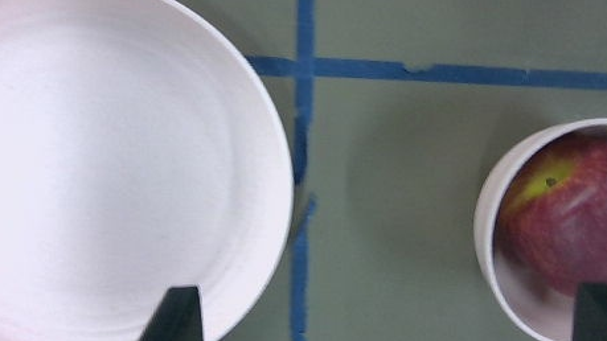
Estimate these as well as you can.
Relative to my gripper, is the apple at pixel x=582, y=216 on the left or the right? Right.
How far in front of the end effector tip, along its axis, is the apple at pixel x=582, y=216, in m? 0.151 m.
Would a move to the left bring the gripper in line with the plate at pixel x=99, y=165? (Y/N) Y.
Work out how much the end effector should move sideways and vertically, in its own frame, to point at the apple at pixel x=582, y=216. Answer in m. Right: 0.106 m, then down: 0.024 m.
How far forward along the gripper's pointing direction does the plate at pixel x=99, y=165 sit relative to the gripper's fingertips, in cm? 15.0 cm.
